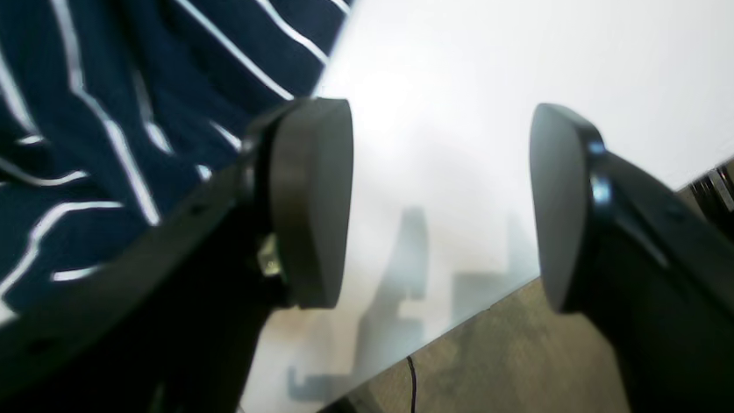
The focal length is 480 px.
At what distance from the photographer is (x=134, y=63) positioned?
0.820 feet

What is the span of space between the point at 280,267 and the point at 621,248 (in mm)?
62

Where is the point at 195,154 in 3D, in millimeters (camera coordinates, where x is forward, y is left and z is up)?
(249, 82, 26)

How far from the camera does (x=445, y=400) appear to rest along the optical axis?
96.0 cm

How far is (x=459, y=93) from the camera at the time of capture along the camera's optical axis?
25.5cm

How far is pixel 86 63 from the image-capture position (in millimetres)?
245

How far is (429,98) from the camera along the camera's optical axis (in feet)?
0.837

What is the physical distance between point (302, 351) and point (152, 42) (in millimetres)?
172

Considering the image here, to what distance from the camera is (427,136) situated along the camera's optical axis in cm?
25.6

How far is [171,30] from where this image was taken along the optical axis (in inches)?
9.86

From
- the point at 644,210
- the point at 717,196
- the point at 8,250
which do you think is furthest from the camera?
the point at 717,196

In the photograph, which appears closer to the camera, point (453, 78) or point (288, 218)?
point (288, 218)

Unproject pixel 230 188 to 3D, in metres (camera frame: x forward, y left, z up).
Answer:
(0.090, 0.024, 0.003)

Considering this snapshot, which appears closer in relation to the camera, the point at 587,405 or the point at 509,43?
the point at 509,43

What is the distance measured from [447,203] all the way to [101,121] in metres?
0.175

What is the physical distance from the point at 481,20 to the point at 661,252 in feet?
0.710

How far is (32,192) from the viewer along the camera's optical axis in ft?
0.815

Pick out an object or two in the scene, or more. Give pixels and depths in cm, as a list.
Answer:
- t-shirt (47, 54): 24.5 cm
